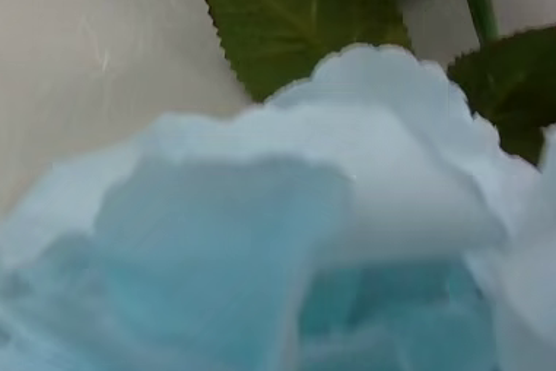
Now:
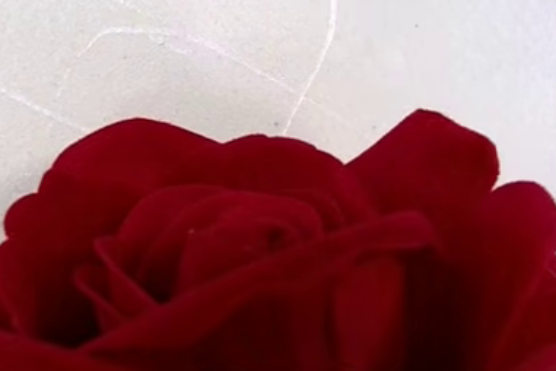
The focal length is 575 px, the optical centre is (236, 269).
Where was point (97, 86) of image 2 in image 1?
out of view
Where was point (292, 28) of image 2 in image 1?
out of view
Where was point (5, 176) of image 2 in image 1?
out of view
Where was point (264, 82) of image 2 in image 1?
out of view
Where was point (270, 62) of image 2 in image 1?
out of view
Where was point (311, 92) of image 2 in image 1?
out of view
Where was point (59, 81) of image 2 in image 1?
out of view
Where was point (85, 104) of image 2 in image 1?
out of view
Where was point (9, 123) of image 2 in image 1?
out of view
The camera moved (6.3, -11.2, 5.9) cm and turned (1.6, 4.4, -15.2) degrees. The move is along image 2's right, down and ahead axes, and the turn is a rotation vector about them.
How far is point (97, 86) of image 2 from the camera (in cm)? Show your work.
Same point in image 1: out of view, so can't triangulate
Depth ≈ 10.6 cm
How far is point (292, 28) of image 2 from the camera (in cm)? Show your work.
Same point in image 1: out of view, so can't triangulate
Depth ≈ 11.3 cm
